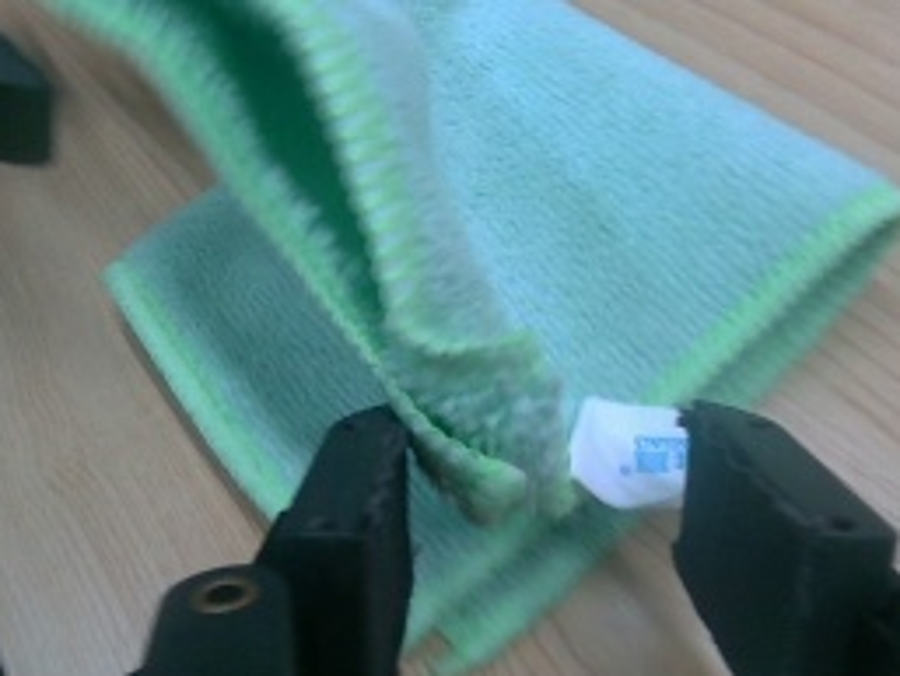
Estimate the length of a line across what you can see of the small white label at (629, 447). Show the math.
Physical span ≈ 1.5 cm
Opposite edges: (622, 505), (635, 405)
Span in pixels = sqrt((635 - 622)^2 + (505 - 405)^2) = 101 px
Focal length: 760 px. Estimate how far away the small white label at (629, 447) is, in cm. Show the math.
Depth = focal length * physical span / span in pixels = 760 * 1.5 / 101 = 11.3 cm
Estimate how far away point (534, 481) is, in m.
0.106
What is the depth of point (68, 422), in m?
0.171
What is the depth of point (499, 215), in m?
0.164
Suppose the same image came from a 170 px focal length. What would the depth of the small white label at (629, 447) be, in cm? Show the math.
Depth = focal length * physical span / span in pixels = 170 * 1.5 / 101 = 2.5 cm
